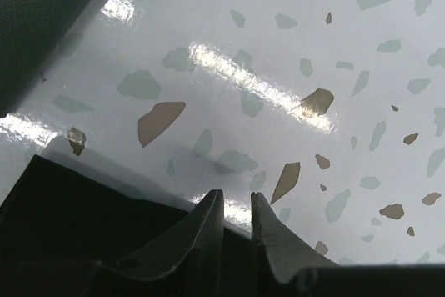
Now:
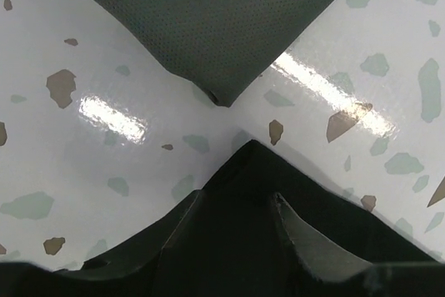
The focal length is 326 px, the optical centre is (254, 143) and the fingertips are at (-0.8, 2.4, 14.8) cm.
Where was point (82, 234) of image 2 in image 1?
out of view
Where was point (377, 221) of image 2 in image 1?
[216, 227]
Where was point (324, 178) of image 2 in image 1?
[147, 185]
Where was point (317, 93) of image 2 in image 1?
[118, 95]
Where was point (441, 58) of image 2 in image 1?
[252, 49]
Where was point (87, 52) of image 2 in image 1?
out of view
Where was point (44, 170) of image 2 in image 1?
out of view
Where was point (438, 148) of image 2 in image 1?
[269, 143]
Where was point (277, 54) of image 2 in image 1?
[50, 53]
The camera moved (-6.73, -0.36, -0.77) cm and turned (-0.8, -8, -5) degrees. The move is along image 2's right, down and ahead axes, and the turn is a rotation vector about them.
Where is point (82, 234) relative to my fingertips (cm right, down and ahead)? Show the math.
Same point in image 1: out of view, so can't triangulate
Depth by eye ≈ 16.3 cm
Right of the camera = (x − centre x) × depth / focal length = (82 − 254) × 16.3 / 326 = -8.6 cm
Down from the camera = (y − centre y) × depth / focal length = (234 − 143) × 16.3 / 326 = 4.5 cm
Offset = (right, down, depth) − fingertips = (-8.6, 4.5, 16.3) − (-0.8, 2.4, 14.8) = (-7.8, 2.1, 1.5) cm
Between the fingers? no
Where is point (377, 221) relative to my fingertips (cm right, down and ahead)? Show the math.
Same point in image 1: (216, 227)
Lens distortion: small
With the camera's turn undone = (216, 227) rotated by (0.8, 8, 5) degrees = (255, 220)
Parallax in x = 255 − 377 = -122 px
Pixels from centre = 255 − 254 = 1 px
Depth = (focal length × move right − pixels from centre × move ahead) / parallax = (326 × (-6.73) − 1 × (-0.77)) / (-122) = (-2193.98 − (-0.77)) / (-122) = -2193.21 / (-122) = 18.0 cm
Right of the camera = (x − centre x) × depth / focal length = (377 − 254) × 18.0 / 326 = 6.8 cm
Down from the camera = (y − centre y) × depth / focal length = (221 − 143) × 18.0 / 326 = 4.3 cm
Offset = (right, down, depth) − fingertips = (6.8, 4.3, 18.0) − (-0.8, 2.4, 14.8) = (7.6, 1.9, 3.2) cm
Between the fingers? no
